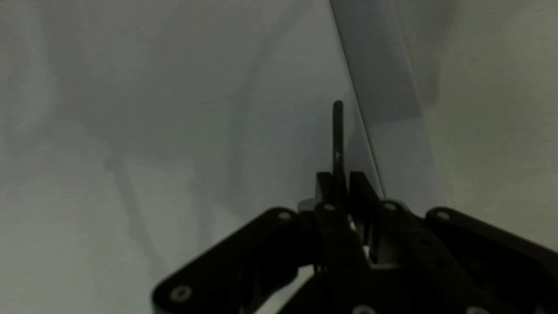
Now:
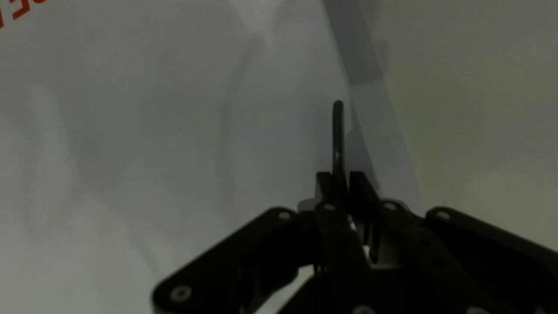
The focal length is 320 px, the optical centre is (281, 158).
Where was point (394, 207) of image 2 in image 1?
on the gripper
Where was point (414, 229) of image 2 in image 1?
on the gripper
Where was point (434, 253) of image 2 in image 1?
on the gripper
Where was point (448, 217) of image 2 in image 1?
on the gripper
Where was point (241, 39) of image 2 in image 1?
out of view
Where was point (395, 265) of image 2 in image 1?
on the gripper
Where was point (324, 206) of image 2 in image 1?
on the gripper
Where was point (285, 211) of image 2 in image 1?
on the gripper
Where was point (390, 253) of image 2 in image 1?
on the gripper
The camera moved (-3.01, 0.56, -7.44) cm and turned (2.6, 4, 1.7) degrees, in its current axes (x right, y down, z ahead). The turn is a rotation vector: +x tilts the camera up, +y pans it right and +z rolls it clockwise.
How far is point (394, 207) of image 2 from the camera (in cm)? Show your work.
Match in image 1: it moves with the camera, so can't triangulate
Depth by eye ≈ 12.7 cm
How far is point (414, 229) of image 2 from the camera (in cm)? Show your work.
Match in image 1: it moves with the camera, so can't triangulate
Depth by eye ≈ 10.7 cm
